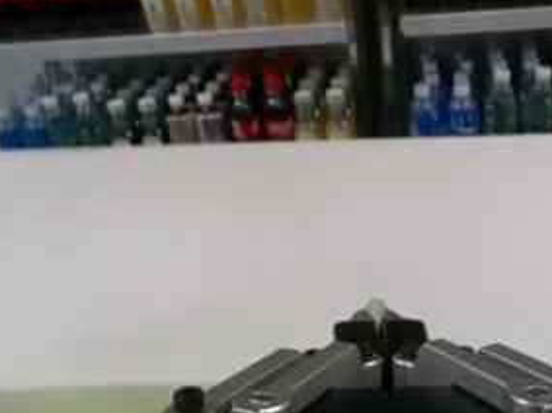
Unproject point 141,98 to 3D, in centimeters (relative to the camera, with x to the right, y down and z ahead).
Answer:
(-29.3, -24.2, 148.5)

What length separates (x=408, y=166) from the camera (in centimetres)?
56.0

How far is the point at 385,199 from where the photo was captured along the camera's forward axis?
0.522 meters

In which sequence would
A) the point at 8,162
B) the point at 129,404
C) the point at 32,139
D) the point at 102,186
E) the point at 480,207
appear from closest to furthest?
the point at 129,404 → the point at 480,207 → the point at 102,186 → the point at 8,162 → the point at 32,139

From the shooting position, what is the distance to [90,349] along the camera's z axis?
1.405ft

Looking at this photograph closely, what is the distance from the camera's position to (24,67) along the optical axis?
5.704 feet

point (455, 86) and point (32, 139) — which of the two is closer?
point (455, 86)

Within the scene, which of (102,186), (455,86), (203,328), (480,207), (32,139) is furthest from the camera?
(32,139)

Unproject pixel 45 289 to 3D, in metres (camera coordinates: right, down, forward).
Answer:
(-0.164, 0.060, 0.495)

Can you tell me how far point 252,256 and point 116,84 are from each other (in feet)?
4.047

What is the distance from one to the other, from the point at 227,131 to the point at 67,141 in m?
0.379

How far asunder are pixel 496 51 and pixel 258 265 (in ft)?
3.539

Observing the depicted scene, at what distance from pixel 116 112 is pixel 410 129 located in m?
0.656

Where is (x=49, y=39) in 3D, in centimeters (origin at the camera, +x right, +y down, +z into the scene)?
(-46.8, -35.1, 142.1)

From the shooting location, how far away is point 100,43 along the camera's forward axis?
1.389 m

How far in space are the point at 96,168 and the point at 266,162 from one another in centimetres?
17.0

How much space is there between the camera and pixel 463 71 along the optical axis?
1.368m

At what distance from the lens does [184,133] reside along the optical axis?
1463 mm

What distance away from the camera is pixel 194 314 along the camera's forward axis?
0.440 metres

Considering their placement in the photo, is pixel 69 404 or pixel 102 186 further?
pixel 102 186

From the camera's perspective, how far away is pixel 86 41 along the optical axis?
4.576 ft

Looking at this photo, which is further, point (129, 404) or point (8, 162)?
point (8, 162)

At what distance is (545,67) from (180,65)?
2.873 ft
